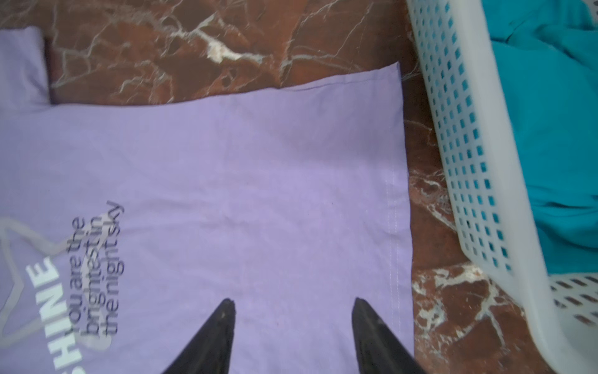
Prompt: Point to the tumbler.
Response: I can't see the tumbler here.

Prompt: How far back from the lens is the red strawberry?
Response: I can't see the red strawberry here.

